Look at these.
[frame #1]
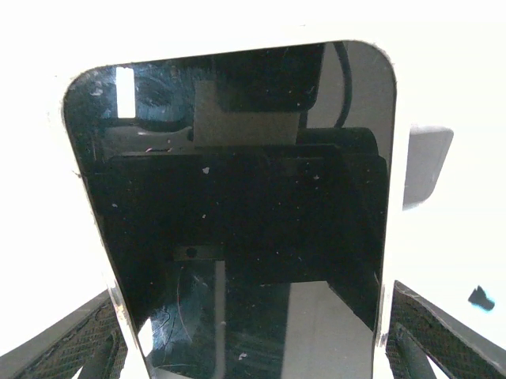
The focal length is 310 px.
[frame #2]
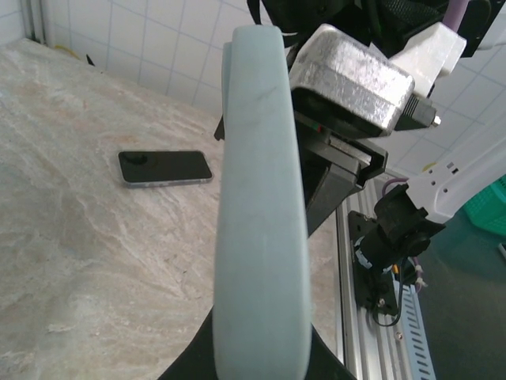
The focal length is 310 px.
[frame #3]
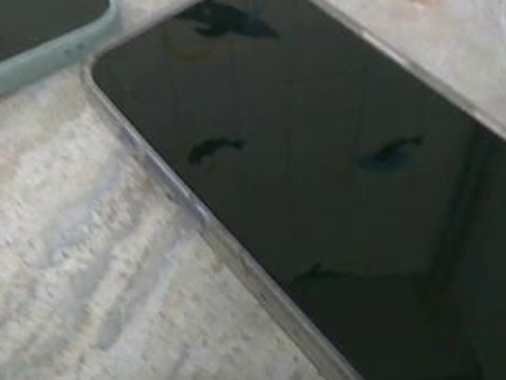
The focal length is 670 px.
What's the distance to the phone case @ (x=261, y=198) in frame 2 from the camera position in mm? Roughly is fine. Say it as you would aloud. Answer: Fifty-three millimetres
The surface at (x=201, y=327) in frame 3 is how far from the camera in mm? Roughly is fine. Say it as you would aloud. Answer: One hundred fifty-four millimetres
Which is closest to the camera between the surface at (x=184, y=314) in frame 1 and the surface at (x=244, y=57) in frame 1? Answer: The surface at (x=244, y=57) in frame 1
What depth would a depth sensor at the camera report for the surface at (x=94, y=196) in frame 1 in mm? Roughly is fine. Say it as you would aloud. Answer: Eighty millimetres
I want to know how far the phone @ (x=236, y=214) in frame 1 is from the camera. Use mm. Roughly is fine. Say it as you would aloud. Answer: Eighty-six millimetres
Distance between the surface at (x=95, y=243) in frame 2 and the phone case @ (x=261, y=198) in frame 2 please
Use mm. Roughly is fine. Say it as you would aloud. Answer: Three hundred ninety-seven millimetres
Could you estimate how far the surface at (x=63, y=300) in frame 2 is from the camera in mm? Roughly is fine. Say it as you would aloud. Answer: Three hundred thirty-four millimetres
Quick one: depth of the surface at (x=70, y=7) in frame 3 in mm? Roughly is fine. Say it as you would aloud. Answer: Two hundred ten millimetres
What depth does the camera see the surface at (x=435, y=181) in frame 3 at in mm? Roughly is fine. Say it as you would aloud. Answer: One hundred sixty-one millimetres
